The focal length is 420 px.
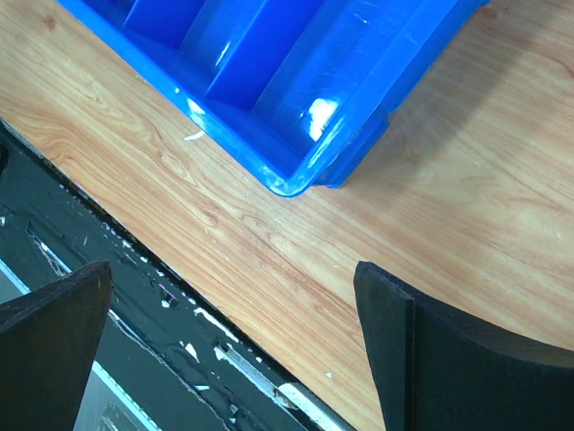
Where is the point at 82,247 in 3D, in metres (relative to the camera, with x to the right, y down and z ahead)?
(-0.193, 0.031, 0.381)

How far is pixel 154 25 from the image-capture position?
28.6 cm

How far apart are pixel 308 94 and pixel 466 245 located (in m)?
0.138

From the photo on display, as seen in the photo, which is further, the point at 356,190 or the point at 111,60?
the point at 111,60

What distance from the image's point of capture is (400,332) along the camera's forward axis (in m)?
0.107

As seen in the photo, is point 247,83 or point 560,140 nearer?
point 560,140

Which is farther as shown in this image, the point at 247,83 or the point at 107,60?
the point at 107,60

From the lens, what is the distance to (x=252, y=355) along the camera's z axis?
319 mm

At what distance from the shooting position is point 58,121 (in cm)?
38.5

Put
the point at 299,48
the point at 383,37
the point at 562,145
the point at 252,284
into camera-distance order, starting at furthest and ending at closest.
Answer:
the point at 252,284 > the point at 299,48 > the point at 383,37 > the point at 562,145

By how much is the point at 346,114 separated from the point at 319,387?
0.645 ft

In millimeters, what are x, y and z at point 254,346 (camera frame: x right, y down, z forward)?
(-25, 99, 319)

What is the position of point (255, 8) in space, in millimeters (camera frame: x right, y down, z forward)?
(-23, -147, 298)

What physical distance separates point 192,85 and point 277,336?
7.23 inches

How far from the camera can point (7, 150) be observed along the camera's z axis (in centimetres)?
41.7

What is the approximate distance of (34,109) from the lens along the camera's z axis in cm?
39.8

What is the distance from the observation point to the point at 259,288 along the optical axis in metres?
0.313

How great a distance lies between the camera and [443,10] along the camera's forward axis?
0.179 meters

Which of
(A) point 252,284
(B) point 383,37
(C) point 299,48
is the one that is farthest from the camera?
(A) point 252,284

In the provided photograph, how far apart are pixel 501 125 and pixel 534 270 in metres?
0.083

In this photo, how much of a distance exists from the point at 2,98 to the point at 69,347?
42.1cm

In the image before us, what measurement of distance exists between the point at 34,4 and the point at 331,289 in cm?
39.1

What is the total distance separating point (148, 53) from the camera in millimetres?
245
